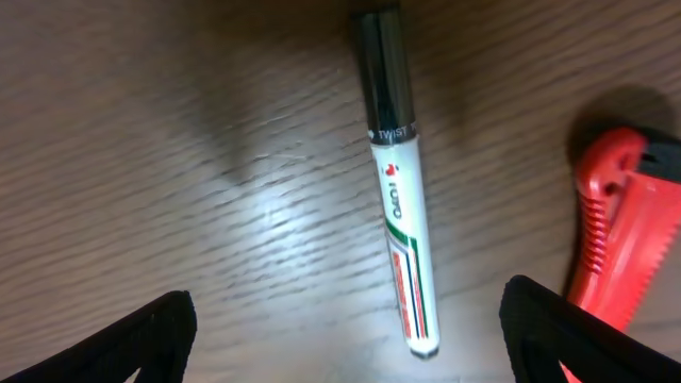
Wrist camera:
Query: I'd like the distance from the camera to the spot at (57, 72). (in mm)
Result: 109
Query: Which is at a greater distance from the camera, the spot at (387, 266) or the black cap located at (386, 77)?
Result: spot at (387, 266)
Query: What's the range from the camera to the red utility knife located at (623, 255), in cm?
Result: 12.5
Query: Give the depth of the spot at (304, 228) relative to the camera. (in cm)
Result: 13.6
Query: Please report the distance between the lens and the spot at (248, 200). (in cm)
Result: 13.0
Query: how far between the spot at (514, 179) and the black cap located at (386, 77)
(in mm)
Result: 64
